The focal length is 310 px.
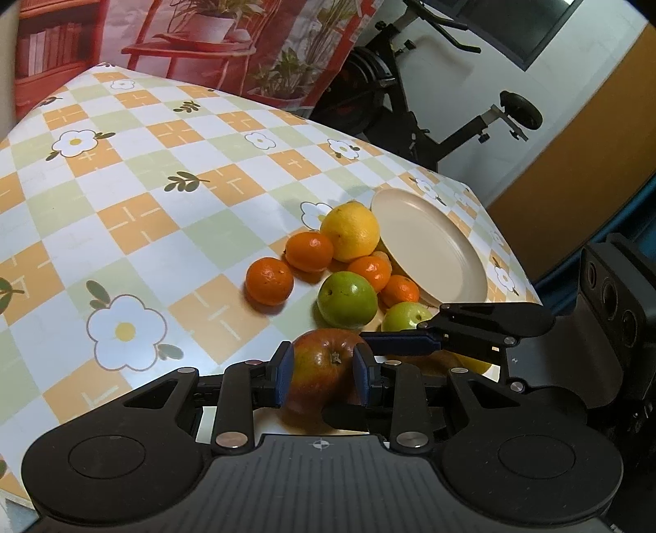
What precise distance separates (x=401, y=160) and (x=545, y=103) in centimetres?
113.6

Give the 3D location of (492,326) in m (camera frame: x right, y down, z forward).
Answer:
(0.115, 0.033, 0.181)

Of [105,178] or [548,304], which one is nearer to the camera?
[105,178]

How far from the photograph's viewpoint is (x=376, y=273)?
270 mm

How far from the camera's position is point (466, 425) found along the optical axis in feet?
0.21

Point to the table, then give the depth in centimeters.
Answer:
(123,222), 21.0 centimeters

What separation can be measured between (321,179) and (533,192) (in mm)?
797

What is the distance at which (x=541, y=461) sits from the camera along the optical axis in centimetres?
4.2

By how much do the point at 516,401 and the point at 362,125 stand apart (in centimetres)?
145.6

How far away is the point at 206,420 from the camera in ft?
0.53

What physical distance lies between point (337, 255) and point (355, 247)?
0.02 meters

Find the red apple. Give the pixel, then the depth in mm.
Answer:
(324,361), 156 mm

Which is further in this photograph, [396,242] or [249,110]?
[249,110]

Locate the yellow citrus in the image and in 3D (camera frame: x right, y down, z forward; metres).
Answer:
[351, 232], at (0.026, -0.039, 0.265)

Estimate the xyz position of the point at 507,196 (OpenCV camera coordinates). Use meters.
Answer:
(0.605, -0.264, 0.841)

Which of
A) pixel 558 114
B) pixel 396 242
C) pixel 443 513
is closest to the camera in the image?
pixel 443 513

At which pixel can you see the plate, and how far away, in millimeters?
(431, 246), 396 millimeters

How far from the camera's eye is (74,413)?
122 mm

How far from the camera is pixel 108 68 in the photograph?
33.0 cm

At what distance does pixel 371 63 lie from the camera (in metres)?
1.11

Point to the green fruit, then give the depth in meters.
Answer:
[347,301], 0.225 meters

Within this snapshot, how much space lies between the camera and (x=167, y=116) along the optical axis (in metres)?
0.32
